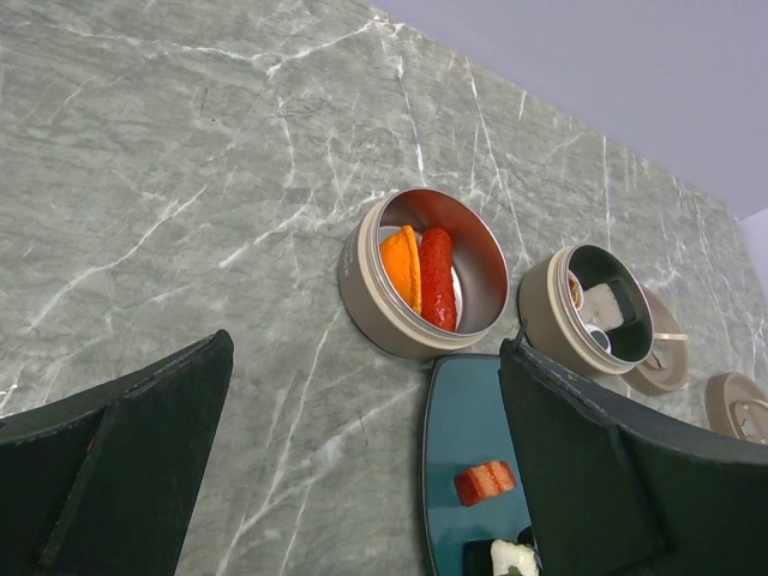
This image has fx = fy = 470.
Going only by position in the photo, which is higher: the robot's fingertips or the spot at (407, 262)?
The spot at (407, 262)

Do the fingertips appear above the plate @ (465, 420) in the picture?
Yes

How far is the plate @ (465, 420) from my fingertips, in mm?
About 191 millimeters

